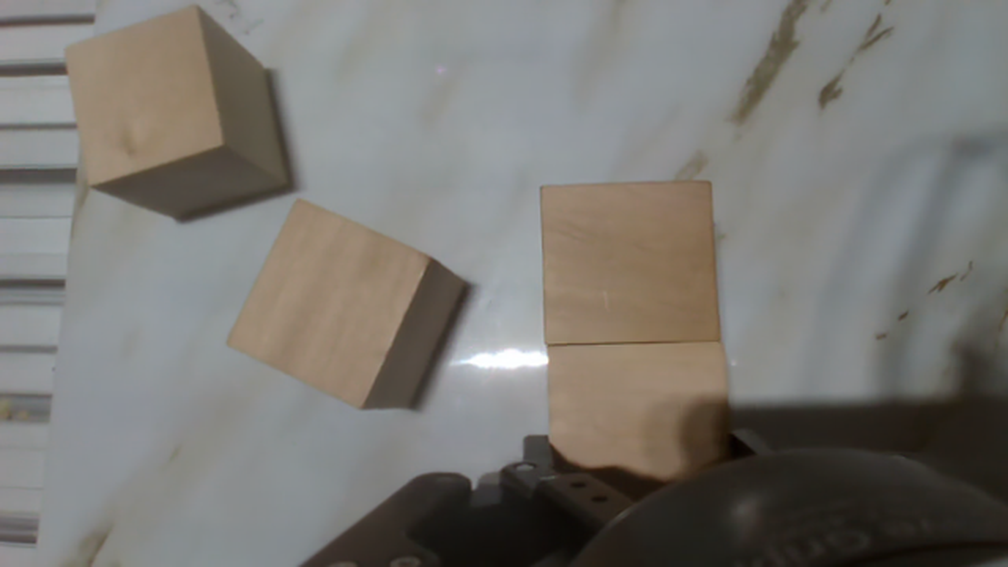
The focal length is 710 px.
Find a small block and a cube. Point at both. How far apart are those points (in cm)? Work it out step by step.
Small block: at (638, 394), depth ≈ 20.0 cm
Cube: at (627, 230), depth ≈ 20.7 cm
Gap in the image plane ≈ 4.7 cm
Depth gap = 20.7 - 20.0 = 0.7 cm
Straight-line distance = √(gap in the image plane² + depth gap²) = √(4.7² + 0.7²) = 4.8 cm
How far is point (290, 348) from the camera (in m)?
0.214
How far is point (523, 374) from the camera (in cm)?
25.4
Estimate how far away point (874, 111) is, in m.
0.252
